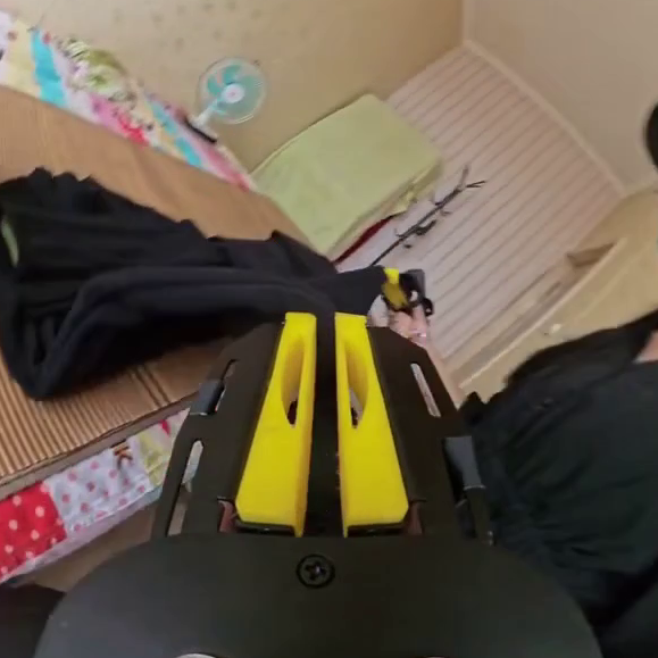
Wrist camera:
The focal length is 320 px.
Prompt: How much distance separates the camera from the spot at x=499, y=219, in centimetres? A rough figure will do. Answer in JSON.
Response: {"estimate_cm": 273}

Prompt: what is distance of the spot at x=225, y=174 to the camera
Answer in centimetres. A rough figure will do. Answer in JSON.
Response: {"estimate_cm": 143}

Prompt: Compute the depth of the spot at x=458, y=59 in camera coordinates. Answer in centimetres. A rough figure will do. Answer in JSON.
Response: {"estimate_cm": 255}

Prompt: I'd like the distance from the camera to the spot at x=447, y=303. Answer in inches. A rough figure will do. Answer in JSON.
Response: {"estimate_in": 117}

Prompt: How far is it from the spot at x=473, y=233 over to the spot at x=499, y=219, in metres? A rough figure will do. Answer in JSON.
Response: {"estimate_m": 0.30}

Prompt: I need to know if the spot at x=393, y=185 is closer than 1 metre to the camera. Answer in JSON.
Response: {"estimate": false}

